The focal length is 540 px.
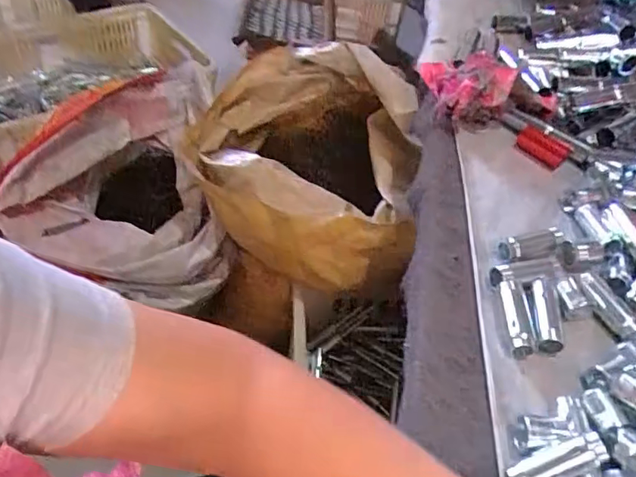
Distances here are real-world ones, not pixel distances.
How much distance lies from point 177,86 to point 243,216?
0.393m

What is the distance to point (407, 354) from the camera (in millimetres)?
475

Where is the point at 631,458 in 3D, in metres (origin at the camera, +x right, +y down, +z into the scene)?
(0.224, 0.157, 0.377)

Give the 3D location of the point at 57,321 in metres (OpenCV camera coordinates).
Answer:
(-0.119, 0.038, 0.250)

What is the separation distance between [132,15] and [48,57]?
25.0cm

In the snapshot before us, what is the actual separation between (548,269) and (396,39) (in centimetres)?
182.9

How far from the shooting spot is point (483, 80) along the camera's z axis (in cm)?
65.8

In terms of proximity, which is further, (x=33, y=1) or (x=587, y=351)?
(x=33, y=1)

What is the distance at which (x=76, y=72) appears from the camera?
1.492 metres

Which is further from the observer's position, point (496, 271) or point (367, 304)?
point (367, 304)

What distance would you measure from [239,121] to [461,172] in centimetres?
52.9

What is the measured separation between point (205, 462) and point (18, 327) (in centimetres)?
14.4

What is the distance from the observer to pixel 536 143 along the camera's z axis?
2.249ft

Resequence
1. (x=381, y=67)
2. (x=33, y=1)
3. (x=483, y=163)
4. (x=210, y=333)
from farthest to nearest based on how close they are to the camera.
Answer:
(x=33, y=1) > (x=381, y=67) > (x=483, y=163) > (x=210, y=333)

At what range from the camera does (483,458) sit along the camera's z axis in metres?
0.411

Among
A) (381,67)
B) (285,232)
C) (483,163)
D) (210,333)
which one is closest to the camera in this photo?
(210,333)

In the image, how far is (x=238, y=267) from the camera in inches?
36.43

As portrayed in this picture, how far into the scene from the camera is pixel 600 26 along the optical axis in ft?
2.949

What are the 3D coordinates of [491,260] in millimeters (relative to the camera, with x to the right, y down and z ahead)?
(175, 22, 536)

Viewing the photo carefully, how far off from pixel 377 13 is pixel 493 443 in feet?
5.082

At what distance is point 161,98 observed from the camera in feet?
3.276

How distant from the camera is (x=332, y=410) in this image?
1.056ft

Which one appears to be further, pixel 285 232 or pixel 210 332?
pixel 285 232
